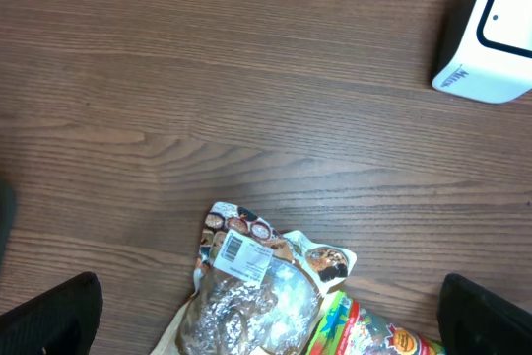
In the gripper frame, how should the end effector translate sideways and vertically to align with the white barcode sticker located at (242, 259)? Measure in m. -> It's 0.022m to the left and 0.132m down in the gripper's frame.
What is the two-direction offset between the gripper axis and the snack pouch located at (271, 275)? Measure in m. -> The sideways and vertical offset from the gripper's axis to the snack pouch located at (271, 275) is 0.005m to the right and 0.144m down.
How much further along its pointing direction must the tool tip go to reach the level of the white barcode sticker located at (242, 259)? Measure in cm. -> 17.0cm or so.
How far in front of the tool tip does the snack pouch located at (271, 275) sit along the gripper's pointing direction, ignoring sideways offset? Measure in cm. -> Looks like 16.1cm.
